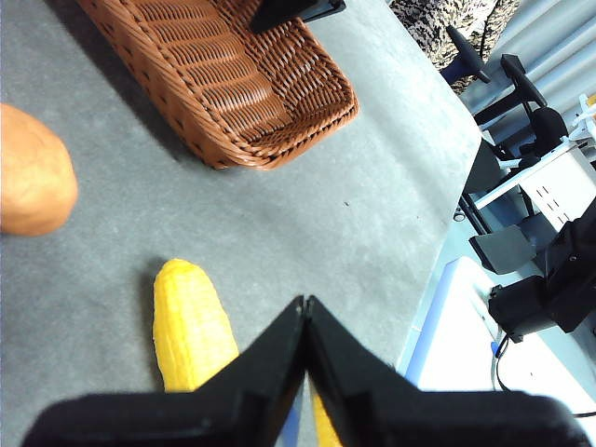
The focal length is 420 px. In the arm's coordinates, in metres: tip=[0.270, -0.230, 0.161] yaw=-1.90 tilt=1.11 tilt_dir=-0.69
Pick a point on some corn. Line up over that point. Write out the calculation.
Corn: at (193, 337)
Spot straight below the gripper: (148, 406)
Offset right in the picture: about 0.006 m
Offset up in the picture: about 0.029 m
Picture right, in the arm's axes = (cos(yaw), sin(yaw)) = (cos(-1.90), sin(-1.90)) = (-0.323, -0.946)
Picture up, in the arm's axes = (-sin(yaw), cos(yaw)) = (0.946, -0.323)
Move = offset right * picture right + offset up * picture up = 0.006 * (-0.323, -0.946) + 0.029 * (0.946, -0.323) = (0.025, -0.015) m
Goal = tip + move = (0.270, -0.230) + (0.025, -0.015) = (0.295, -0.245) m
Distance to move = sqrt(0.025^2 + (-0.015)^2) = 0.029 m
Lined up before the move (within 0.02 m)? 0.029 >= 0.02, so no
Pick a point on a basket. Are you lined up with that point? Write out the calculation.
Basket: at (249, 98)
Spot straight below the gripper: (148, 406)
Offset right in the picture: about 0.027 m
Offset up in the picture: about 0.263 m
Picture right, in the arm's axes = (cos(yaw), sin(yaw)) = (cos(-1.90), sin(-1.90)) = (-0.323, -0.946)
Picture up, in the arm's axes = (-sin(yaw), cos(yaw)) = (0.946, -0.323)
Move = offset right * picture right + offset up * picture up = 0.027 * (-0.323, -0.946) + 0.263 * (0.946, -0.323) = (0.240, -0.110) m
Goal = tip + move = (0.270, -0.230) + (0.240, -0.110) = (0.510, -0.340) m
Distance to move = sqrt(0.240^2 + (-0.110)^2) = 0.264 m
Lined up (within 0.02 m)? 0.264 >= 0.02, so no
